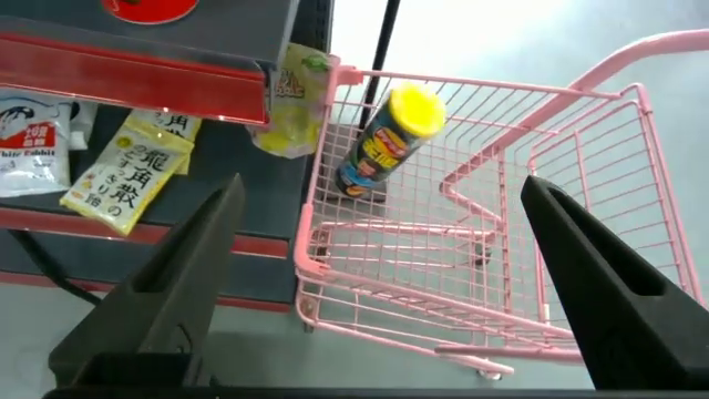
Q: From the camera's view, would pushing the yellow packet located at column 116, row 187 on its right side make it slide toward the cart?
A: No
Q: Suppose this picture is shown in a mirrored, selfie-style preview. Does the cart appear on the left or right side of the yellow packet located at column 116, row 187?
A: Left
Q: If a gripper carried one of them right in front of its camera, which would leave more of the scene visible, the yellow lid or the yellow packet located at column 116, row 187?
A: The yellow lid
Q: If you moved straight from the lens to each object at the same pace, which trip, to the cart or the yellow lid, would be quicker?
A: The yellow lid
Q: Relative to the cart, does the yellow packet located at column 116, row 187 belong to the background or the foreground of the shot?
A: The foreground
